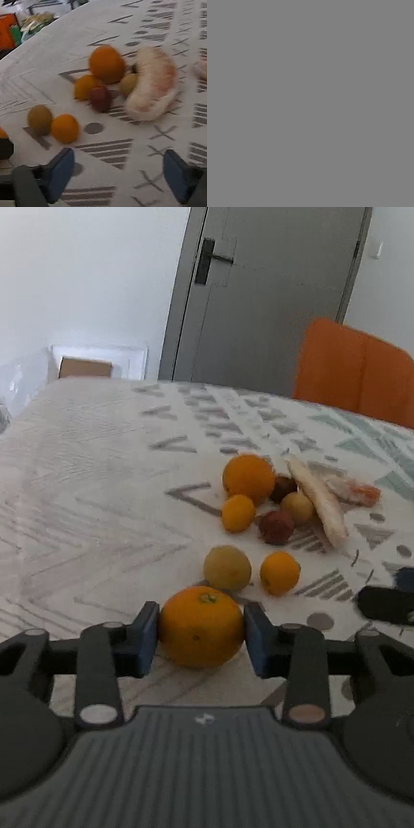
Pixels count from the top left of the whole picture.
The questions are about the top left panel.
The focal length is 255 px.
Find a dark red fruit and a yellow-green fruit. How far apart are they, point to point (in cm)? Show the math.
Dark red fruit: at (100, 98), depth ≈ 23.4 cm
Yellow-green fruit: at (40, 119), depth ≈ 22.4 cm
Difference across the image ≈ 5.8 cm
Depth difference = 23.4 - 22.4 = 1.0 cm
Straight-line distance = sqrt(difference across the image^2 + depth difference^2) = sqrt(5.8^2 + 1.0^2) = 5.9 cm
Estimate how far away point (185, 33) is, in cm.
32.8
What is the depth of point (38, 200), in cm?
6.8
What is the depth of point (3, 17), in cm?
213.2
